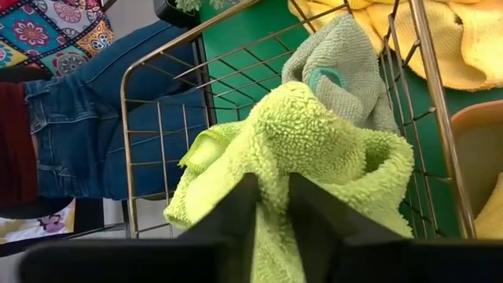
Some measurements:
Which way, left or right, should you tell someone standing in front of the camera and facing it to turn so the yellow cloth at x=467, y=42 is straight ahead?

Left

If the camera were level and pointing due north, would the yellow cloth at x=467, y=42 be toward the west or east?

East

